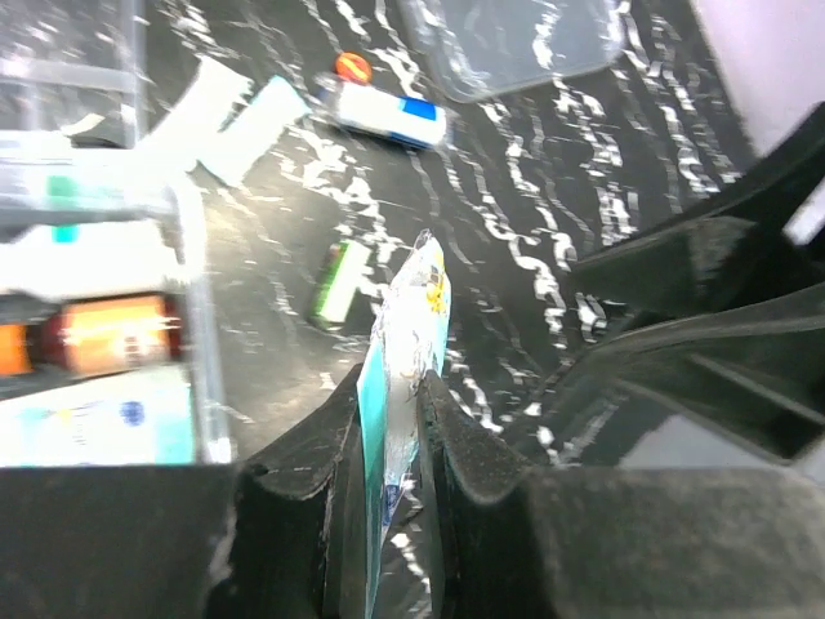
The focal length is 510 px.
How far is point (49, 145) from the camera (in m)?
0.21
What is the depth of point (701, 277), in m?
0.23
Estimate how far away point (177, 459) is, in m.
0.31
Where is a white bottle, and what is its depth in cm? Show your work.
Location: (90, 261)
Endpoints: (87, 224), (91, 296)
Span in the image = √((91 − 87)² + (296 − 224)²) = 72 px
Actual span ≈ 4.1 cm
Distance from the camera = focal length × actual span ÷ span in the image = 510 × 4.1 ÷ 72 = 29.0 cm
